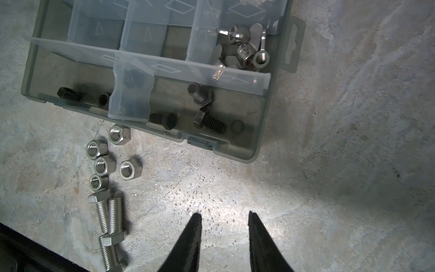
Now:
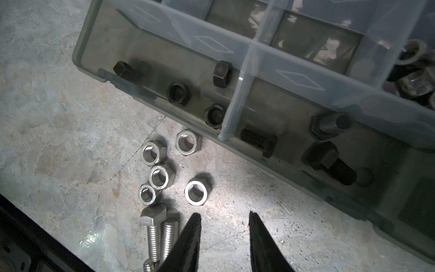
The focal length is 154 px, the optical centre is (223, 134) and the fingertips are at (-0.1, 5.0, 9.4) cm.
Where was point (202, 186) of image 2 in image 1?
[130, 164]
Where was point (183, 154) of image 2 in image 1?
[118, 145]
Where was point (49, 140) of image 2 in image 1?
[23, 162]
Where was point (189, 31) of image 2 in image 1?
[97, 55]
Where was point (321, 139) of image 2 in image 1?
[202, 107]
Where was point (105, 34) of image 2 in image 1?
[55, 71]
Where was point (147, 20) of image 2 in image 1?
[74, 54]
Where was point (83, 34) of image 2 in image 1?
[27, 73]
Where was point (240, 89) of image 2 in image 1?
[117, 82]
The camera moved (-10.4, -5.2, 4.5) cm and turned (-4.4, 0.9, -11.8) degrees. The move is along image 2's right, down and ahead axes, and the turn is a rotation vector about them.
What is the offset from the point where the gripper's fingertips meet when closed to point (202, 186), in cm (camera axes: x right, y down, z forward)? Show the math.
In image 1: (130, 164)
Lens distortion: small
Corrected for the turn = (130, 164) rotated by (4.4, -0.9, 11.8) degrees = (124, 132)
Shift in x = 124 − 202 = -78 px
Pixels from centre = 124 − 223 = -99 px
Depth = (focal length × move right − pixels from centre × move ahead) / shift = (154 × (-10.4) − (-99) × 4.5) / (-78) = (-1601.6 − (-445.5)) / (-78) = -1156.1 / (-78) = 14.8 cm
Right of the camera ≈ -1.9 cm
Down from the camera ≈ 4.7 cm
Offset = (right, down, depth) − fingertips = (-1.9, 4.7, 14.8) − (-0.1, 5.0, 9.4) = (-1.8, -0.3, 5.4) cm
Would closing now pinch that exact spot? no
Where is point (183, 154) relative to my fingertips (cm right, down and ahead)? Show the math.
In image 1: (118, 145)
Lens distortion: small
Corrected for the turn = (118, 145) rotated by (4.4, -0.9, 11.8) degrees = (115, 111)
Shift in x = 115 − 183 = -68 px
Pixels from centre = 115 − 223 = -108 px
Depth = (focal length × move right − pixels from centre × move ahead) / shift = (154 × (-10.4) − (-108) × 4.5) / (-68) = (-1601.6 − (-486)) / (-68) = -1115.6 / (-68) = 16.4 cm
Right of the camera = (x − centre x) × depth / focal length = (183 − 223) × 16.4 / 154 = -4.3 cm
Down from the camera = (y − centre y) × depth / focal length = (154 − 134) × 16.4 / 154 = 2.1 cm
Offset = (right, down, depth) − fingertips = (-4.3, 2.1, 16.4) − (-0.1, 5.0, 9.4) = (-4.2, -2.9, 7.0) cm
Would closing now pinch that exact spot? no
